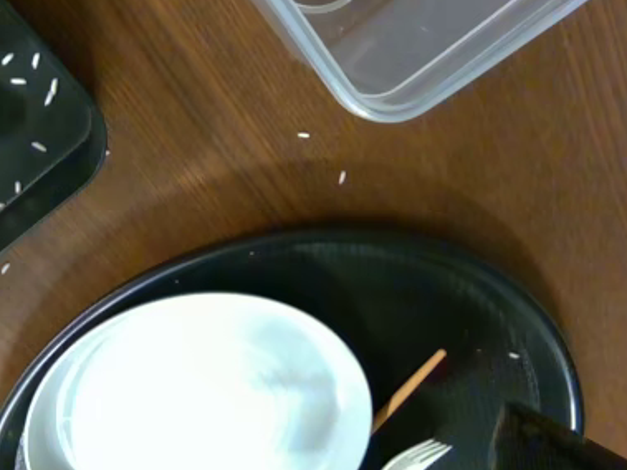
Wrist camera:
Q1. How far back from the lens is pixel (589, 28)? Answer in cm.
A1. roughly 28.4 cm

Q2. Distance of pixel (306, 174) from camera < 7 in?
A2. no

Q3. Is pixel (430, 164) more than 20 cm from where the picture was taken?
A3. yes

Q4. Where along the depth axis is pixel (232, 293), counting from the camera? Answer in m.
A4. roughly 0.273 m

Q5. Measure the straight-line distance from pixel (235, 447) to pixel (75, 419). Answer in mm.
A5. roughly 94 mm

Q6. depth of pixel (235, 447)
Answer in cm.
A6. roughly 31.2 cm

